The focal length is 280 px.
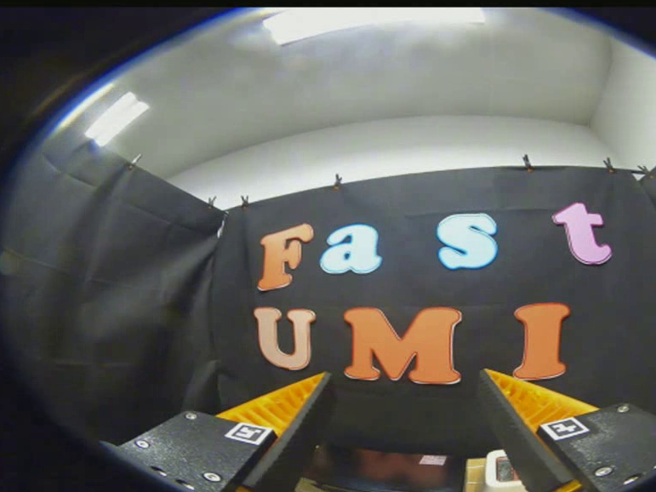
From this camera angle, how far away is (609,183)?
0.647m

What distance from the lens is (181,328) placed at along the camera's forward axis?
3.549 feet

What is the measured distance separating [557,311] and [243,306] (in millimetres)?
1193

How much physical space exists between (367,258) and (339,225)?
0.211 metres

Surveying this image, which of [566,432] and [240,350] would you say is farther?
[240,350]

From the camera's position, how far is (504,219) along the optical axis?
2.596 ft

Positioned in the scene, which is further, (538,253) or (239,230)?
(239,230)

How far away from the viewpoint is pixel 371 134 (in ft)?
6.664

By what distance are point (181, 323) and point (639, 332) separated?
5.808 ft

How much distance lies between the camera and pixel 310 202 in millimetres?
1230

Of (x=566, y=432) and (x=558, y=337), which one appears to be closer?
(x=566, y=432)

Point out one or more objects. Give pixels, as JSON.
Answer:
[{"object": "toaster oven", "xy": [386, 485]}, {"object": "white ceiling", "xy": [382, 72]}]

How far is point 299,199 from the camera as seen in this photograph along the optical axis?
1271mm

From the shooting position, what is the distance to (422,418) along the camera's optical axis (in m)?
0.648

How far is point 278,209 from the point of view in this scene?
1.297 m

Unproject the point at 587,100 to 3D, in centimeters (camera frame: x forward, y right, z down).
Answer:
(118.9, 187.9, -152.9)

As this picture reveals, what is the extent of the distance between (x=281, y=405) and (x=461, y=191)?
100.9 cm

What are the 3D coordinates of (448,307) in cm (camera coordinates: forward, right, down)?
(75.2, 35.5, 20.9)
